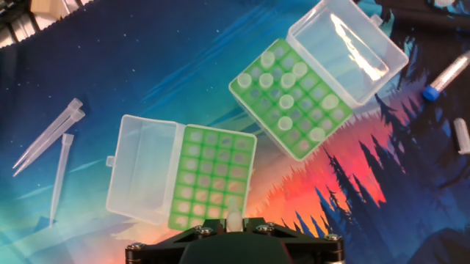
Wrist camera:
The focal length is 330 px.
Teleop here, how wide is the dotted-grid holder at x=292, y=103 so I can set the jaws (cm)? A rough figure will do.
about 8 cm
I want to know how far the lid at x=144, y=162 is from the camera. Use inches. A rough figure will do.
about 21 in
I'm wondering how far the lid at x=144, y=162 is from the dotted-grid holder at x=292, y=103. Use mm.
about 271 mm
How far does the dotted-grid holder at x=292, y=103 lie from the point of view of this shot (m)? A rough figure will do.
about 0.37 m
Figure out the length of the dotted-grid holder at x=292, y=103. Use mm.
about 121 mm
